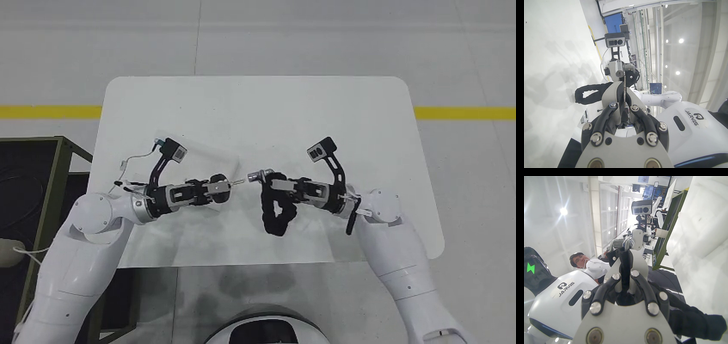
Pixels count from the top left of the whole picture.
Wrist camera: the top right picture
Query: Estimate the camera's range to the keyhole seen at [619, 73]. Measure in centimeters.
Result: 16.6 cm
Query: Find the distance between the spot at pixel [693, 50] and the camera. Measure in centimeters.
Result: 305.5 cm
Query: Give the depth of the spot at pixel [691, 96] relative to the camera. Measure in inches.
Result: 147.2 in
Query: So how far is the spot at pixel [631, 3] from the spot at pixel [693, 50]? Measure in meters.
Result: 3.199 m
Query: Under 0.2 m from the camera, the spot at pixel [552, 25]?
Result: no
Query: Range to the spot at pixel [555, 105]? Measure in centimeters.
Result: 21.4 cm
